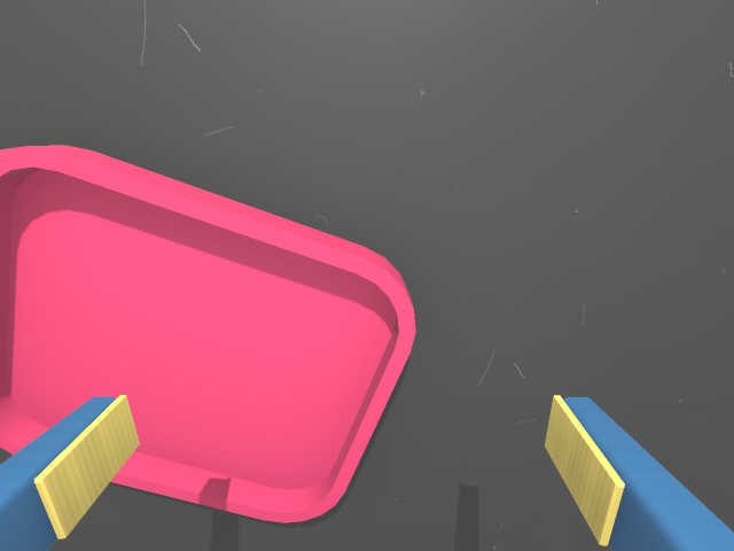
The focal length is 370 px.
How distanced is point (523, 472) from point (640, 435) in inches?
2.31

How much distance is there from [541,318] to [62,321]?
0.664 feet

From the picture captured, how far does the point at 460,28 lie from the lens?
122 millimetres

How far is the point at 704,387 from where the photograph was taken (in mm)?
171

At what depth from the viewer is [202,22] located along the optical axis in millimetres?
121

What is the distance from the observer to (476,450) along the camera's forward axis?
0.18m

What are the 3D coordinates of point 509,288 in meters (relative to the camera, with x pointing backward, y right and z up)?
(-0.154, 0.059, -0.005)

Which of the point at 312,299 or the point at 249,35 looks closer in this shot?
the point at 249,35

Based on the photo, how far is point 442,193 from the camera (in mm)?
141

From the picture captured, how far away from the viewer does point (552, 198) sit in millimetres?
141

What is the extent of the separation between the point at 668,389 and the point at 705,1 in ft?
0.50

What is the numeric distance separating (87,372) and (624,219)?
0.23 meters

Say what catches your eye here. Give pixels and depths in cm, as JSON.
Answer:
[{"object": "tray", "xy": [193, 332], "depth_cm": 15.8}]

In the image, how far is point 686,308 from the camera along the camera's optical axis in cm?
15.7

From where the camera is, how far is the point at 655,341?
163 millimetres

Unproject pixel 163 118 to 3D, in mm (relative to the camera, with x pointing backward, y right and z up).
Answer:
(-131, -72, 55)

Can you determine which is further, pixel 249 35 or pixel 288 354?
pixel 288 354

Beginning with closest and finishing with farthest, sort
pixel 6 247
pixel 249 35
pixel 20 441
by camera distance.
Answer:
pixel 249 35 < pixel 6 247 < pixel 20 441
